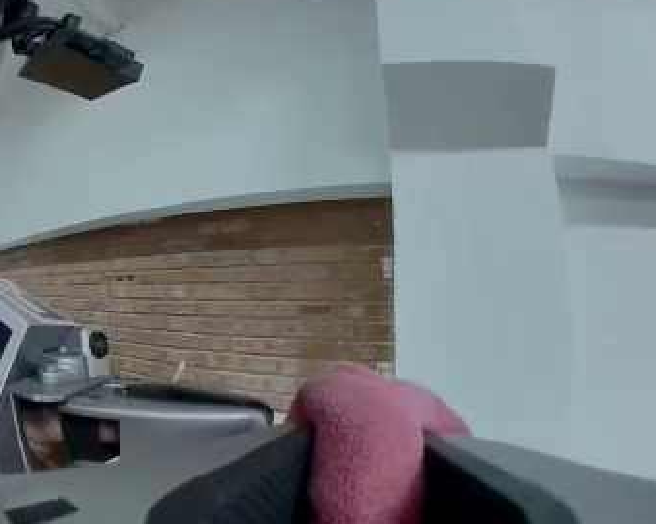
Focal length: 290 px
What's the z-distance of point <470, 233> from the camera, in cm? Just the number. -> 60.3
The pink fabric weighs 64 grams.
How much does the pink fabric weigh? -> The pink fabric weighs 64 grams.
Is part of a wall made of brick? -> Yes, part of the wall is brick.
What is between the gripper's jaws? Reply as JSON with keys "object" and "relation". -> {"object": "pink cloth", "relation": "between the gripper's jaws"}
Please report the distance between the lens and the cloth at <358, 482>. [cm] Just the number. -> 8.0
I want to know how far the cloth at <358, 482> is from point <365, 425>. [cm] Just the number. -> 1.9
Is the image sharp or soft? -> The image is somewhat soft, with little fine detail.
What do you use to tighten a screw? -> A screwdriver
